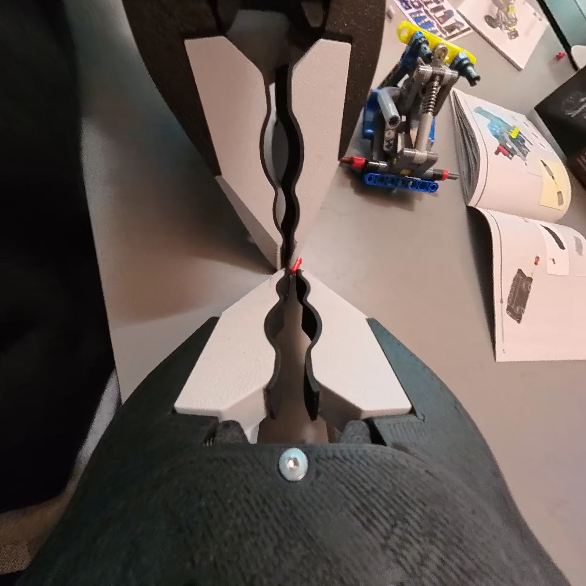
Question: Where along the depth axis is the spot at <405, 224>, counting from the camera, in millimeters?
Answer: 192 millimeters

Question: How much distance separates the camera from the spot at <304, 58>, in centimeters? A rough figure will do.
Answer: 9 centimeters

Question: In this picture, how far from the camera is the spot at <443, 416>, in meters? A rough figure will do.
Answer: 0.06 meters

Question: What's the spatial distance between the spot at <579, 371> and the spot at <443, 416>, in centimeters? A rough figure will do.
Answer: 24 centimeters

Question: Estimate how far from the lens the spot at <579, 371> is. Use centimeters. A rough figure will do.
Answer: 20 centimeters

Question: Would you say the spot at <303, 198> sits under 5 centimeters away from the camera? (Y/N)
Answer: N

